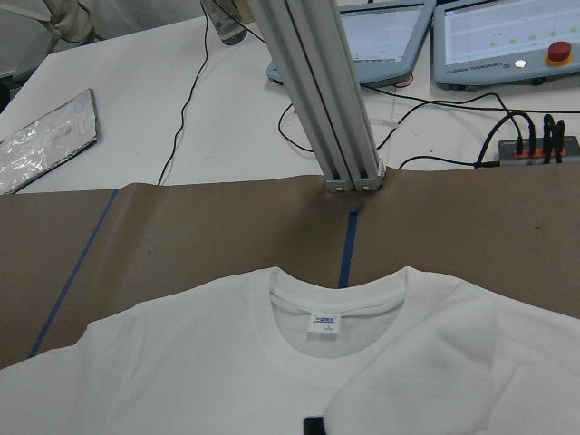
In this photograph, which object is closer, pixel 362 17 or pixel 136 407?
pixel 136 407

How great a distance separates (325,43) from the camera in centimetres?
35.4

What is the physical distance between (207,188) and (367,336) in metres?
0.320

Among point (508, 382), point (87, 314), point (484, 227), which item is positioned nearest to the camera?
point (508, 382)

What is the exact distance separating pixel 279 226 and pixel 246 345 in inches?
5.93

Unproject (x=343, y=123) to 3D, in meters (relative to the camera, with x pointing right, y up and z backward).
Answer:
(0.053, 0.093, -0.420)

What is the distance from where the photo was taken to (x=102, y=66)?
1.212 metres

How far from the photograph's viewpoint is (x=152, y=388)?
17.74 inches

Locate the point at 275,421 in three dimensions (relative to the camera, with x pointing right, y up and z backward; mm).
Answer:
(-15, -191, -389)

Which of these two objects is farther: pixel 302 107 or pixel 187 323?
pixel 187 323

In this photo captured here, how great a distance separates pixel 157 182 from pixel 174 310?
38.9 cm

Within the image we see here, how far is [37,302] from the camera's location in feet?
1.944

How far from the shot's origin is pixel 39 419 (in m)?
0.478

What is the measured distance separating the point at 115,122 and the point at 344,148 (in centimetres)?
75.3

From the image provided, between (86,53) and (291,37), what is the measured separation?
120.4 centimetres

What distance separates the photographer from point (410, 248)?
0.442m

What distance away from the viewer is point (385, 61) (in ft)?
2.462

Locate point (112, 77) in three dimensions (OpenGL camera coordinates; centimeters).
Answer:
(-49.1, 38.2, -115.3)

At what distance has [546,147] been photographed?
51.8 centimetres

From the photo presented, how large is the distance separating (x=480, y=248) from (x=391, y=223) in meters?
0.096

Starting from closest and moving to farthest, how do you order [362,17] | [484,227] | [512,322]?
[512,322], [484,227], [362,17]

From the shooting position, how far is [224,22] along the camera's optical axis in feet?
3.290
